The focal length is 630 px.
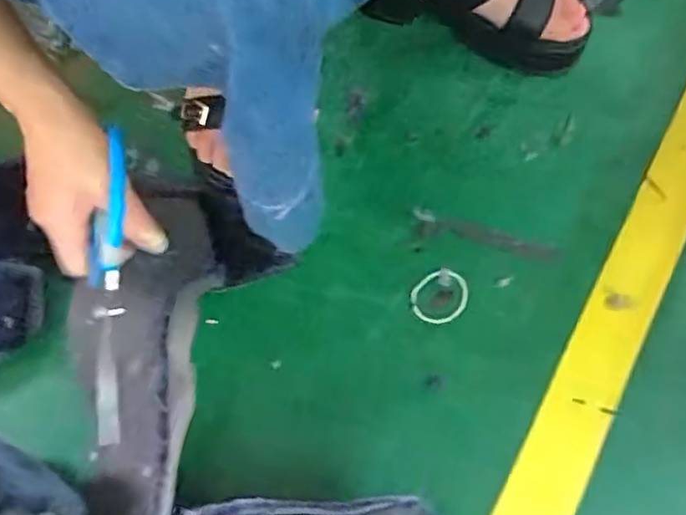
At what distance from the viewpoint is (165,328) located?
0.43m

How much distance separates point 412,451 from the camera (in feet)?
1.56

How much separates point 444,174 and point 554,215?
0.10 meters

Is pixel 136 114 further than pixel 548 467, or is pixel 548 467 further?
pixel 136 114

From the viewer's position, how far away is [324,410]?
0.50 metres

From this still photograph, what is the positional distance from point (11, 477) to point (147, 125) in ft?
1.16

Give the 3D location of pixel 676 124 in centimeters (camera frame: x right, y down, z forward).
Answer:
(29.7, -12.0, 57.7)

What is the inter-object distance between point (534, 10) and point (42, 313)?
498 mm

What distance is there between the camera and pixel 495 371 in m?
0.50

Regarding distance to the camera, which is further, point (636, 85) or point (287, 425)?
point (636, 85)

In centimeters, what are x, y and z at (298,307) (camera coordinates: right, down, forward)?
(-3.8, 4.1, 52.4)

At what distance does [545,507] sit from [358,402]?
15.0 cm

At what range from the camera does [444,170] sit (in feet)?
1.86

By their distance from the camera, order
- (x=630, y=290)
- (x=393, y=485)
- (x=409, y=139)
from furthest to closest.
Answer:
(x=409, y=139)
(x=630, y=290)
(x=393, y=485)

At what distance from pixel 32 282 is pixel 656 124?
0.57 m

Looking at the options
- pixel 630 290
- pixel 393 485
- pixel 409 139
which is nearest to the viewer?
pixel 393 485

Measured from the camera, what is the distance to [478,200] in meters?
0.56

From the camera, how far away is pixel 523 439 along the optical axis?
1.569ft

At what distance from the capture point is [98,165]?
1.266 ft

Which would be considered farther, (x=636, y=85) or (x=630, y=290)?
(x=636, y=85)

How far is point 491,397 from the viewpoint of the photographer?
48.8 centimetres

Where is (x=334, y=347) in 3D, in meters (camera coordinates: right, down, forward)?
(-0.008, 0.073, 0.515)

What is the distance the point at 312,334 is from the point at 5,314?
24.8 cm
